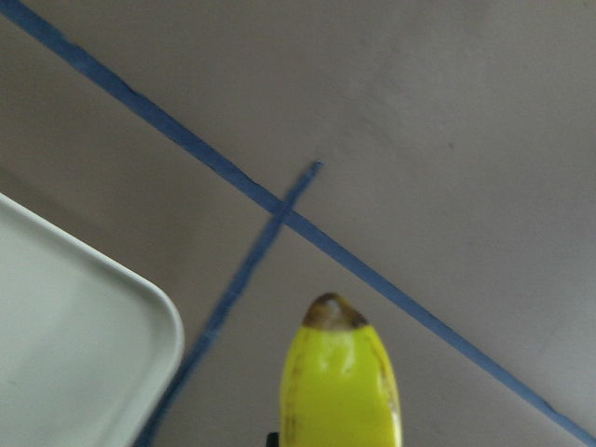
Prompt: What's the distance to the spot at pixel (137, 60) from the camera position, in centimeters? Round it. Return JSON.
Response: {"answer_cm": 22}

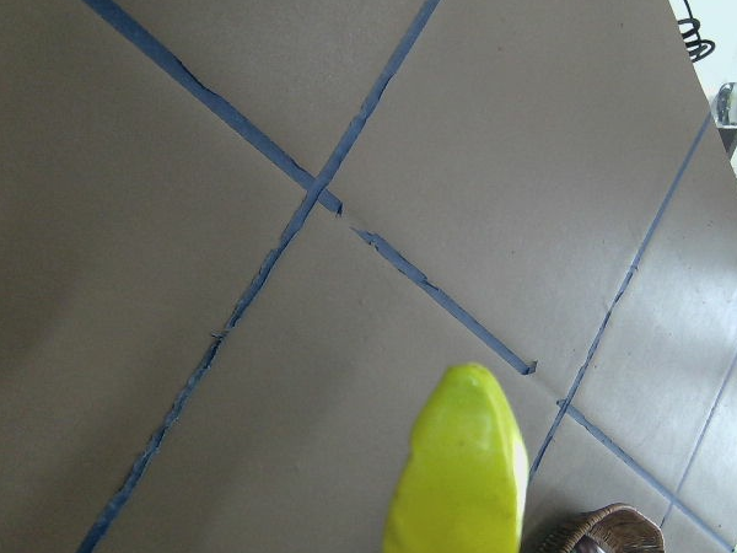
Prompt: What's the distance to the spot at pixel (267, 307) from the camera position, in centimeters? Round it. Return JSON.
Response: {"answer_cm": 37}

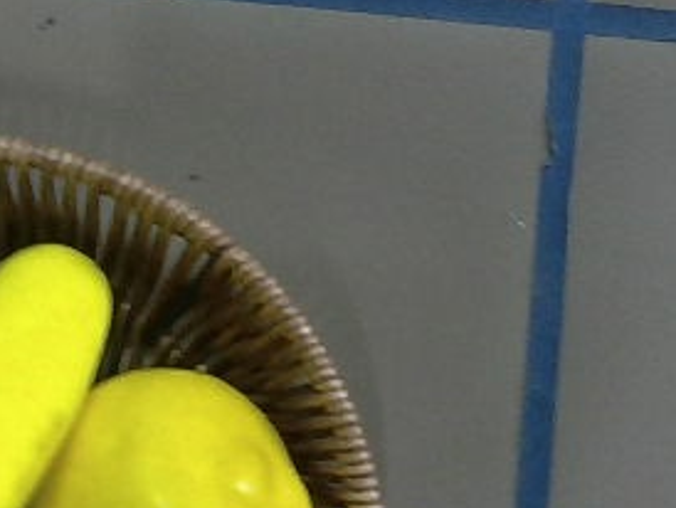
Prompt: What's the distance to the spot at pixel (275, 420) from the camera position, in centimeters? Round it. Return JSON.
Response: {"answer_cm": 32}

